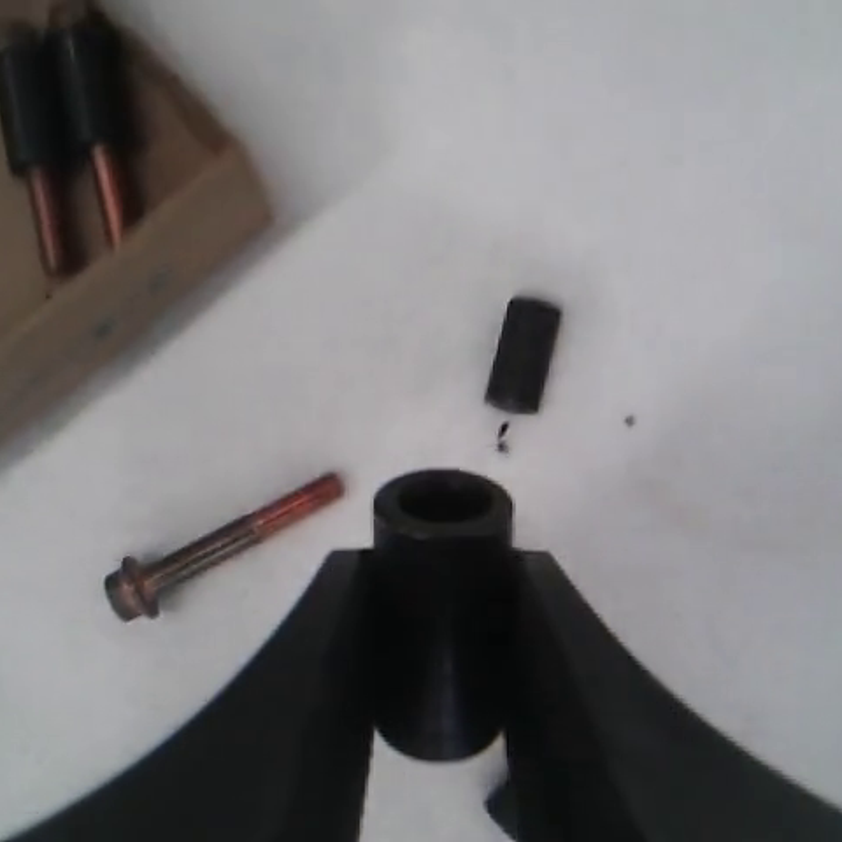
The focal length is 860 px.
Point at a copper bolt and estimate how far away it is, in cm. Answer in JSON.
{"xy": [134, 588], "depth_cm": 27.5}
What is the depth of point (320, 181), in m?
0.347
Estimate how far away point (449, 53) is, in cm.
36.3
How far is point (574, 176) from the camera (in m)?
0.353
